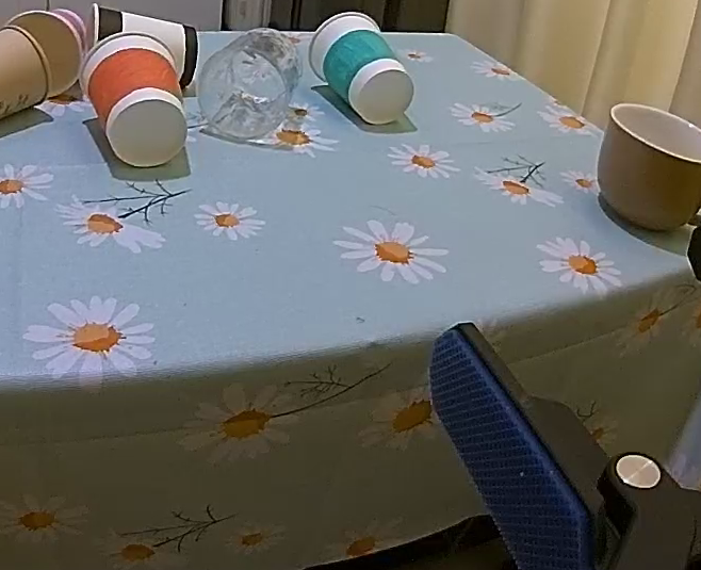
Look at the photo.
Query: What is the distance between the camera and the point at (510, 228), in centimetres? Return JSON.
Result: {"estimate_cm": 45.3}
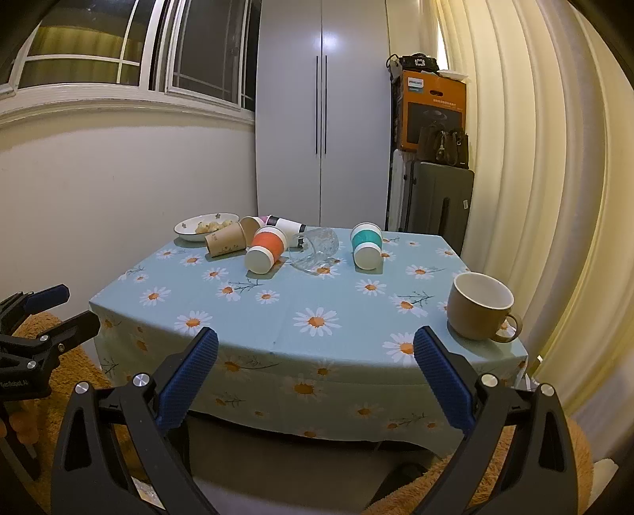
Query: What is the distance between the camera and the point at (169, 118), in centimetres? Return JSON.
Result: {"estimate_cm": 79.2}
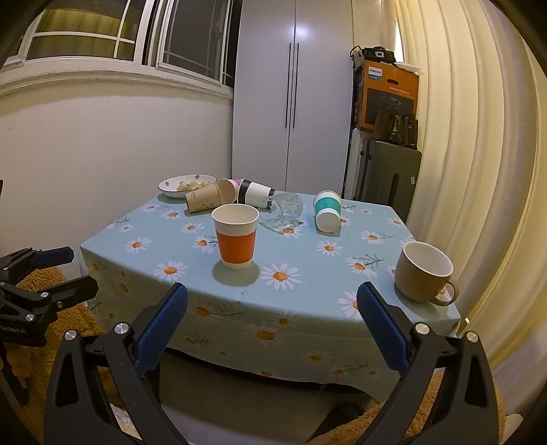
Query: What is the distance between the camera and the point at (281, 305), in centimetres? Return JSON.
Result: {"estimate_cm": 27.8}
